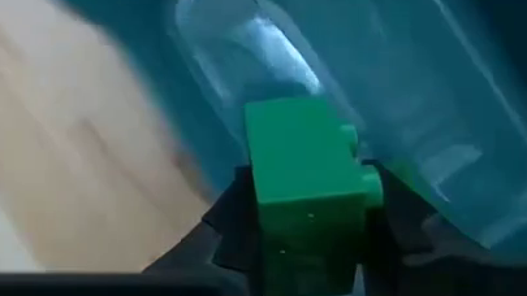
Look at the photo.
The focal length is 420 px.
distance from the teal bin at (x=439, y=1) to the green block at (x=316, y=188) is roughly 14 cm
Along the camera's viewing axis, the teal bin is 18 cm out.
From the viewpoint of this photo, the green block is 8 cm away.
